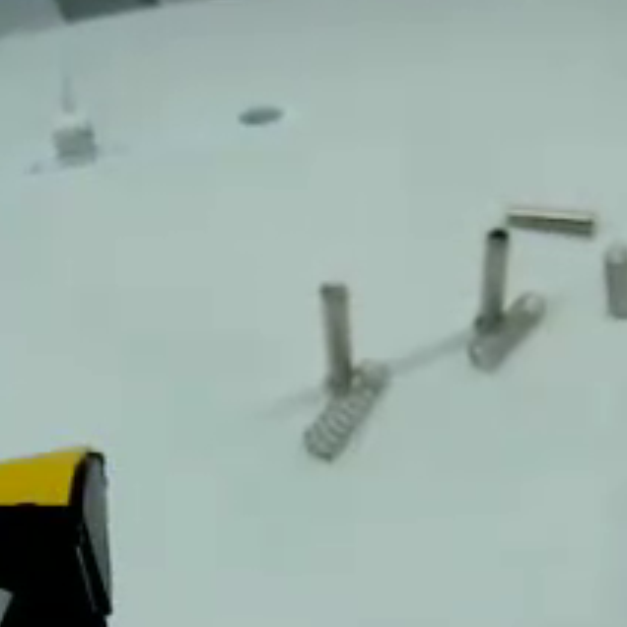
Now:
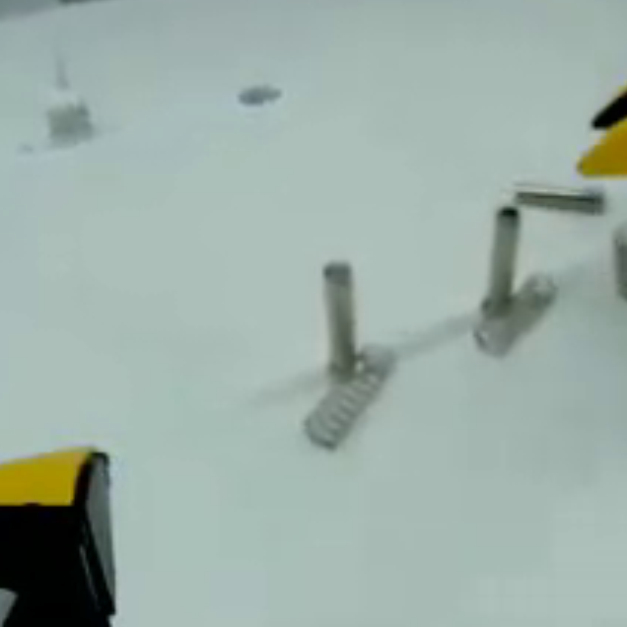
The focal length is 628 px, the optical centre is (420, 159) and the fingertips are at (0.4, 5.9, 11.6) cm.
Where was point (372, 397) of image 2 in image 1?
[367, 411]
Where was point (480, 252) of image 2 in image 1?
[472, 272]
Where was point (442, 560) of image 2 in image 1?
[435, 565]
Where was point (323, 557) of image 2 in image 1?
[322, 562]
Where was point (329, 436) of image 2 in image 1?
[327, 448]
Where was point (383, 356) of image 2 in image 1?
[378, 371]
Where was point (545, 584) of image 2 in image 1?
[535, 588]
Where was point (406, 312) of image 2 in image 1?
[402, 329]
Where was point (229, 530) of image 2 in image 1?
[231, 537]
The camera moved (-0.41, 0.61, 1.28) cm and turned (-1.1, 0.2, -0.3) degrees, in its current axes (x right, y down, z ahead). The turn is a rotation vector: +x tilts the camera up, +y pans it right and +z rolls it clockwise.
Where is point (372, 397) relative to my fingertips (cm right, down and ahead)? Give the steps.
Same point in image 1: (367, 411)
Lens distortion: too large to triangulate
Depth ≈ 25.7 cm
Right of the camera ≈ -2.1 cm
Down from the camera ≈ 10.3 cm
From the fingertips = (right, down, depth) − fingertips = (-2.1, 10.3, 25.7) − (0.4, 5.9, 11.6) = (-2.5, 4.4, 14.1) cm
Would closing now pinch that exact spot? no
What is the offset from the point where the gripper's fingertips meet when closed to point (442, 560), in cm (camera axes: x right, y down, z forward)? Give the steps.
Same point in image 1: (435, 565)
Lens distortion: too large to triangulate
Depth ≈ 18.7 cm
Right of the camera ≈ 0.8 cm
Down from the camera ≈ 14.0 cm
From the fingertips = (right, down, depth) − fingertips = (0.8, 14.0, 18.7) − (0.4, 5.9, 11.6) = (0.4, 8.1, 7.1) cm
Would closing now pinch that exact spot? no
